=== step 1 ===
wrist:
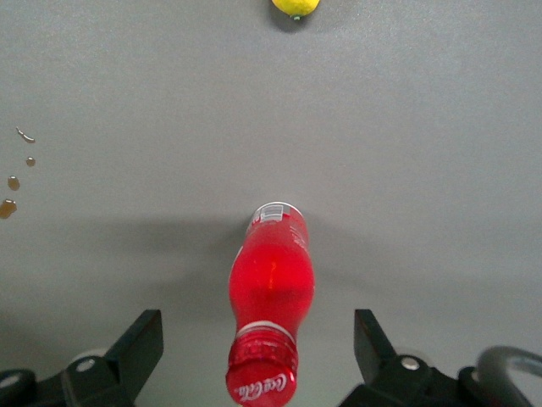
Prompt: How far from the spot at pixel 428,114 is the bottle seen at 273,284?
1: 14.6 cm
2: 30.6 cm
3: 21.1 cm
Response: 3: 21.1 cm

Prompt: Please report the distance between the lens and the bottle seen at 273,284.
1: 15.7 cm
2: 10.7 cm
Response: 1: 15.7 cm

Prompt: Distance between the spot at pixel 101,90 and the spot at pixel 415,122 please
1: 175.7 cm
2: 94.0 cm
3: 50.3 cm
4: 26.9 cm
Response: 4: 26.9 cm

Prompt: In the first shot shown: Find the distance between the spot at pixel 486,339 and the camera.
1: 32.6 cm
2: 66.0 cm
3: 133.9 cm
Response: 1: 32.6 cm

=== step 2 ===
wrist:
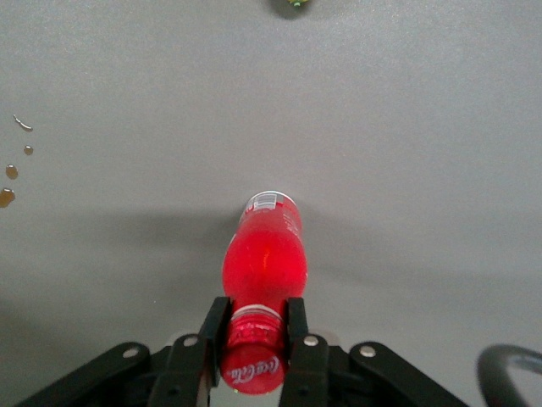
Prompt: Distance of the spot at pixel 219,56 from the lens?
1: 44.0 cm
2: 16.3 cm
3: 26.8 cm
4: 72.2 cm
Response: 3: 26.8 cm

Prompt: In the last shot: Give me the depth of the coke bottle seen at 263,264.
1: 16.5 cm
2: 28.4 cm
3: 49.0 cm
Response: 1: 16.5 cm

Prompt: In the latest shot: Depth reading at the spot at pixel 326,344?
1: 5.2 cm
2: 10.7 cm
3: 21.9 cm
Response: 2: 10.7 cm

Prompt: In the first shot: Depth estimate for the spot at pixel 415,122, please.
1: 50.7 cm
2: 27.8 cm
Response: 2: 27.8 cm

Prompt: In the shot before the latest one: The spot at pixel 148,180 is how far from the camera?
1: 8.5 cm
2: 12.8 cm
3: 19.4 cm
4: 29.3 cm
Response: 4: 29.3 cm

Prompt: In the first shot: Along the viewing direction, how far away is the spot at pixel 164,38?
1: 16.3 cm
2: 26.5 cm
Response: 2: 26.5 cm

